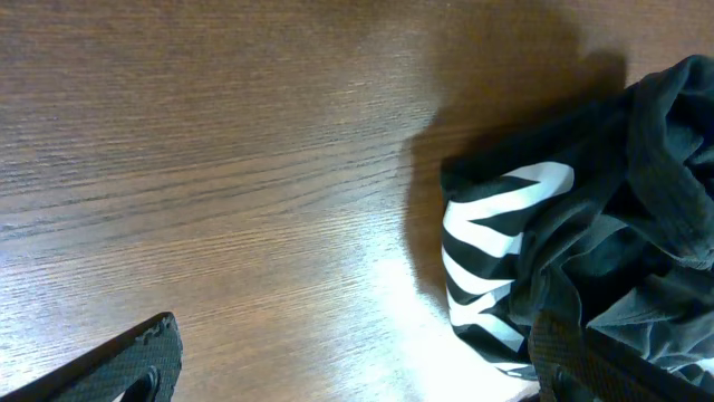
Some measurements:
Operator check: the garment near <578, 227> left or right of TCP?
right
How far ahead of the fingertips, along the approach axis, is the garment near <578, 227>, in mm? Digits only.
102
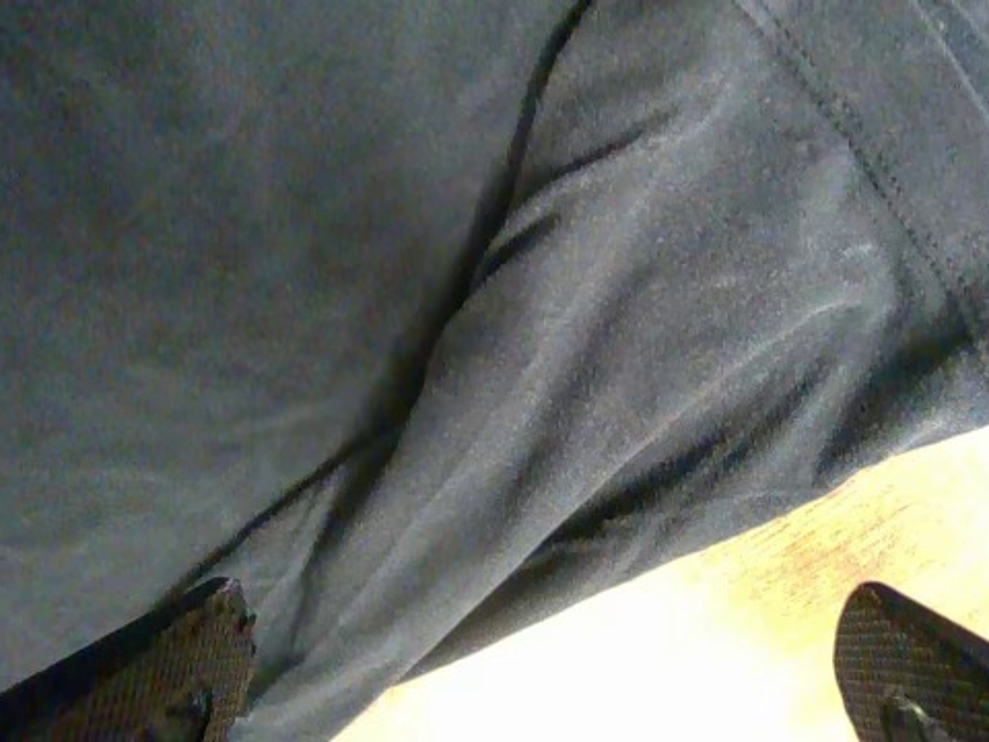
Operator check: the garment near <423, 301> left or right of TCP?
left
How far ahead of the fingertips, along the approach axis, is the garment near <423, 301>, in mm? Digits only.
105
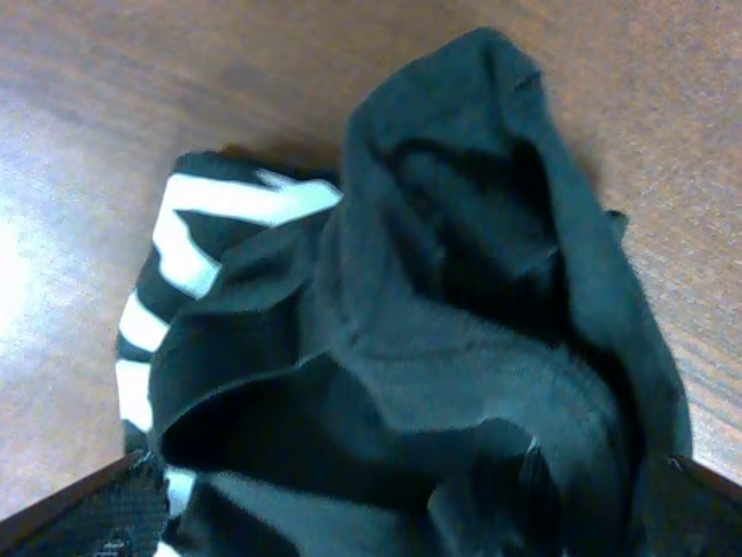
How far ahead of the fingertips, along the approach axis, is the garment near <412, 403>, in mm? Digits only.
44
